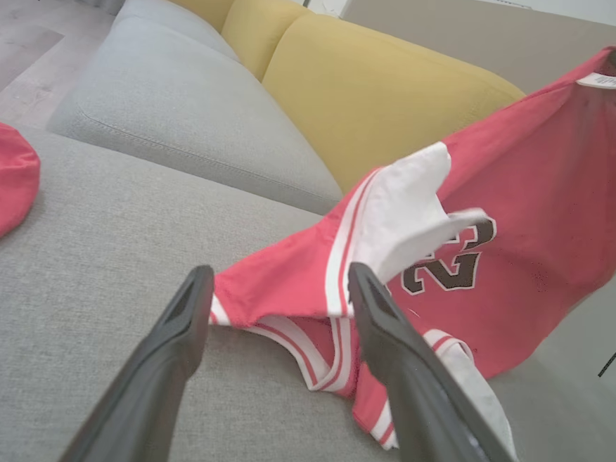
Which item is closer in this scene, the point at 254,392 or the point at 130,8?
the point at 254,392

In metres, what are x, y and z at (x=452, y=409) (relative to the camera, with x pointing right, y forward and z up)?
(0.026, 0.063, -0.033)

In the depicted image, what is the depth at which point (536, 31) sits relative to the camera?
89.7 centimetres

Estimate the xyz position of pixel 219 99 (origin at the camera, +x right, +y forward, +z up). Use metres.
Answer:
(-0.191, 0.735, 0.282)

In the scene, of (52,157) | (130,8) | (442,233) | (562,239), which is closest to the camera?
(442,233)

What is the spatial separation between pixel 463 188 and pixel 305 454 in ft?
0.809

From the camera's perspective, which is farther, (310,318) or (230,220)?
(230,220)

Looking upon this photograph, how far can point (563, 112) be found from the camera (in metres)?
0.309

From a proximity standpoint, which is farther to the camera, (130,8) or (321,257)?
(130,8)

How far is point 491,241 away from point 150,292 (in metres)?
0.297

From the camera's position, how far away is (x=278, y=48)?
4.798 ft

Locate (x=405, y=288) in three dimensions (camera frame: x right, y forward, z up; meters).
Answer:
(0.095, 0.346, -0.057)

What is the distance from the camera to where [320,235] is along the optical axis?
250mm

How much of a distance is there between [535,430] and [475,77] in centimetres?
60.3

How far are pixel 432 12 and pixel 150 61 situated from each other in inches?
38.61

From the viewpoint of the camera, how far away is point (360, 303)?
0.306 ft

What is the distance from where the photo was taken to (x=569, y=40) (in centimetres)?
82.8

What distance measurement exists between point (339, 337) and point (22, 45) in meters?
1.955

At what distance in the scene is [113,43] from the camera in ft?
2.691

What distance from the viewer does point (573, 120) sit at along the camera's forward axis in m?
0.311

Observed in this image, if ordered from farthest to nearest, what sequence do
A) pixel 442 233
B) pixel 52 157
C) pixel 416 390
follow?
pixel 52 157 > pixel 442 233 > pixel 416 390

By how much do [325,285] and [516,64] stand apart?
3.255 feet

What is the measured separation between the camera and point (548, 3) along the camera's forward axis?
1.160 m
